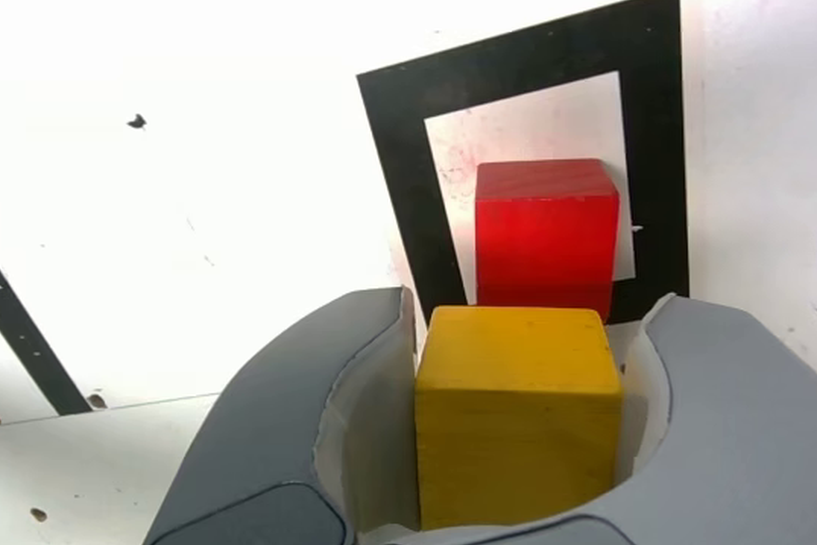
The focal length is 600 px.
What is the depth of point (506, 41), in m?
0.18
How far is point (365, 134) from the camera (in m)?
0.20
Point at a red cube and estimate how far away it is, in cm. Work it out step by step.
Position in the image: (544, 211)
Opposite edges: (476, 239), (615, 239)
Apparent size = 615 - 476 = 139 px
Actual size ≈ 3.9 cm
Distance from the camera = focal length × actual size / apparent size = 600 × 3.9 / 139 = 16.8 cm
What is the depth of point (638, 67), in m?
0.18
